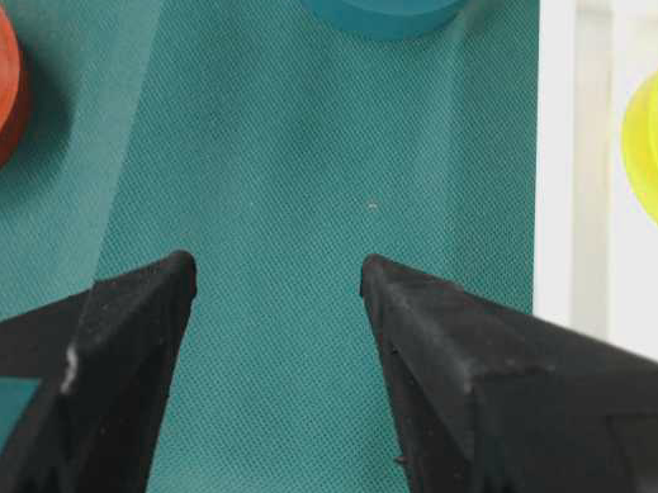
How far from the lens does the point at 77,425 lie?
0.088 m

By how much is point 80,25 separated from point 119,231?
0.069m

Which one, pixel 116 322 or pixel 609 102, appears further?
pixel 609 102

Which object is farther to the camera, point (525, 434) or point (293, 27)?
point (293, 27)

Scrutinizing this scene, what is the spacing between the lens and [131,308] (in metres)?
0.112

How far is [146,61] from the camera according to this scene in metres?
0.262

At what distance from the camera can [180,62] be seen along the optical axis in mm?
263

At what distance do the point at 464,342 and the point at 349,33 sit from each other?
7.54 inches

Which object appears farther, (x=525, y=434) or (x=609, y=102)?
(x=609, y=102)

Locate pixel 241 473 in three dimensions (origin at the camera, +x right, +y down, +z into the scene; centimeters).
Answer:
(-2.6, 6.6, 24.0)

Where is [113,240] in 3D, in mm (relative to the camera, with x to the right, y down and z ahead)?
(-65, -2, 248)

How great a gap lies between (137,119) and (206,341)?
0.073 metres

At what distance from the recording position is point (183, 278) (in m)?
0.142

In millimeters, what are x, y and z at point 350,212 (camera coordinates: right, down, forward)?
(7, -11, 262)

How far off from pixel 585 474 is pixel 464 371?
0.065 feet

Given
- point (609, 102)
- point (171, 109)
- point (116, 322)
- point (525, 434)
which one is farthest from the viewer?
point (609, 102)

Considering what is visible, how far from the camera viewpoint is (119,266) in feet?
0.809

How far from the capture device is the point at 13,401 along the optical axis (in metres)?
0.081

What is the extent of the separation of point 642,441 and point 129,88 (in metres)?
0.213

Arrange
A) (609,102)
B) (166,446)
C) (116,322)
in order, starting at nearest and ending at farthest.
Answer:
(116,322)
(166,446)
(609,102)

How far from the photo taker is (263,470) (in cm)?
24.1

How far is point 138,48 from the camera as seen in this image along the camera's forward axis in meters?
0.262

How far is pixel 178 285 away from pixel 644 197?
0.188 meters
